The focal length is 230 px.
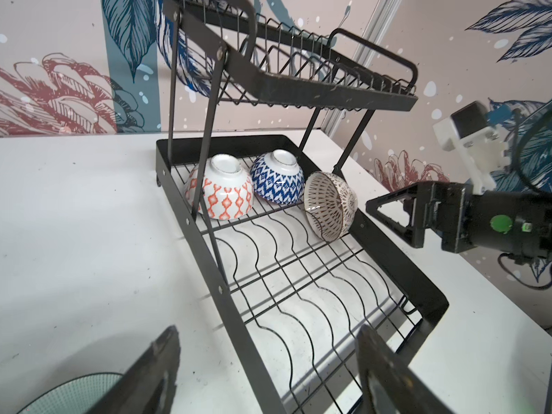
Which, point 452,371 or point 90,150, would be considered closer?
point 452,371

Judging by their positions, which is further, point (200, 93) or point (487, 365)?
point (200, 93)

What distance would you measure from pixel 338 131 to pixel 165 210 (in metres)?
0.680

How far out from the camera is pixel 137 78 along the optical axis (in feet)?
1.444

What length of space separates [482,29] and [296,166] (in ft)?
1.644

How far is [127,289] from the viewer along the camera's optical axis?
0.267 m

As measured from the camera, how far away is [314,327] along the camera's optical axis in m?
0.298

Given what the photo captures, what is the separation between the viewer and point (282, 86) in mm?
165

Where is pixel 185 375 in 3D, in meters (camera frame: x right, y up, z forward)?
(-0.092, -0.159, 0.233)

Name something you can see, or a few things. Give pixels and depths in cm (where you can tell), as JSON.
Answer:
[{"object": "brown-patterned bowl", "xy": [328, 204], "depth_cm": 40.8}, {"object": "black wire dish rack", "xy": [241, 322]}, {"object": "teal bowl", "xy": [76, 394], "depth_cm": 16.1}]

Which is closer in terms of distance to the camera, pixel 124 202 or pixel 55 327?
pixel 55 327

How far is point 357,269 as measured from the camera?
0.384 meters

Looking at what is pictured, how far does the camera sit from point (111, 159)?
392 millimetres

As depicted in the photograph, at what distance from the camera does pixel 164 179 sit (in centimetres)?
35.6

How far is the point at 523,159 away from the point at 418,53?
0.333 m

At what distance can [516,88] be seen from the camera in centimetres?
48.8

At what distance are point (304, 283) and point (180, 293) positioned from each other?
0.165 meters

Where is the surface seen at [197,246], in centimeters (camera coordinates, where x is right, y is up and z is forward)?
(-9.7, -4.5, 28.6)
